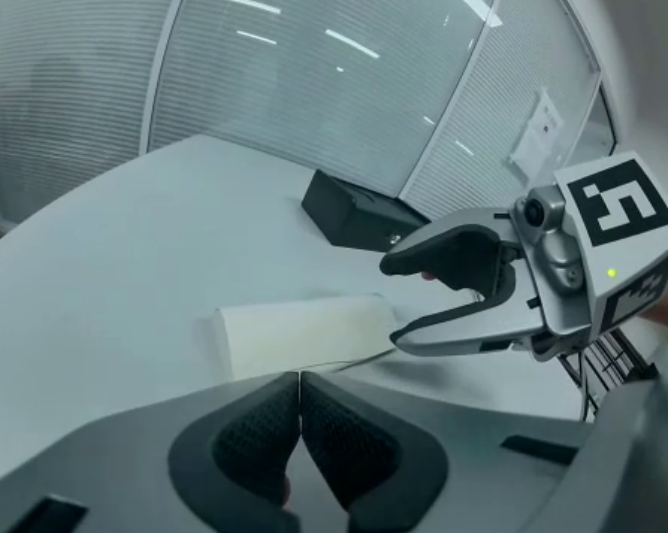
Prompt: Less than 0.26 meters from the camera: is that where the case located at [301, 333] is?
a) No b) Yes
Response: b

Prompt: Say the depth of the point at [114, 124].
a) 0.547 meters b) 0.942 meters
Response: a

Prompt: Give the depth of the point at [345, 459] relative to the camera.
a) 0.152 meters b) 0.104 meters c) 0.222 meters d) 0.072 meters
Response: d

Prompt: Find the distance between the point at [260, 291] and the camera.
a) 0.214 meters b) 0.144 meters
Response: a

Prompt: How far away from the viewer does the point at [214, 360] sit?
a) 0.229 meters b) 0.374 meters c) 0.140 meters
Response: c

